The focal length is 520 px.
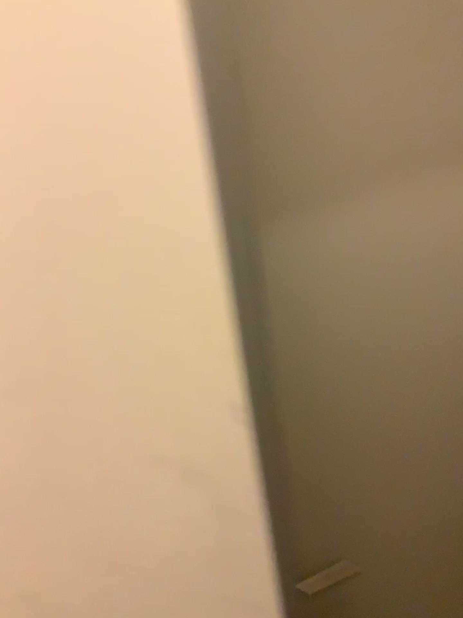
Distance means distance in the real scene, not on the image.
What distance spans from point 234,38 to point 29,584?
651mm

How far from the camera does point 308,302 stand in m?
0.78

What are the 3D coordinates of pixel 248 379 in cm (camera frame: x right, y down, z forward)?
(3, 11, 77)

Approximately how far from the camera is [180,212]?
47 cm

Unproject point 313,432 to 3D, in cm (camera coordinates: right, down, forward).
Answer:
(14, 22, 87)

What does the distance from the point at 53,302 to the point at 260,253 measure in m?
0.38

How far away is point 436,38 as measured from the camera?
697 mm

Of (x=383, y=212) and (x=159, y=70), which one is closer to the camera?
(x=159, y=70)

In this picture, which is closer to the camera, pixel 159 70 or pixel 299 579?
pixel 159 70

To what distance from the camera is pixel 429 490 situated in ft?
3.14

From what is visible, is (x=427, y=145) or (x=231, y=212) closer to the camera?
(x=231, y=212)

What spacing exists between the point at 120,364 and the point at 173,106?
0.79 ft

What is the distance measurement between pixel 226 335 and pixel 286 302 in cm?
28

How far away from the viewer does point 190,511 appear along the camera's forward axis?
0.58 m

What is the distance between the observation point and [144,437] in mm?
536

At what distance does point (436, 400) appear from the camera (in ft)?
2.93

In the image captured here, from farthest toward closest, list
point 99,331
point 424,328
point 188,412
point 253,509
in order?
point 424,328 → point 253,509 → point 188,412 → point 99,331

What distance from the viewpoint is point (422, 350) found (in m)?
0.86

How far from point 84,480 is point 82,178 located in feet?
0.98

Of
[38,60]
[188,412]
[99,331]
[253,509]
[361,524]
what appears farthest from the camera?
[361,524]

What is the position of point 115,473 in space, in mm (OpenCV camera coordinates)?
(-119, 177, 536)

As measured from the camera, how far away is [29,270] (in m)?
0.45

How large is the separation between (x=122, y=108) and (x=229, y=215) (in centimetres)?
24
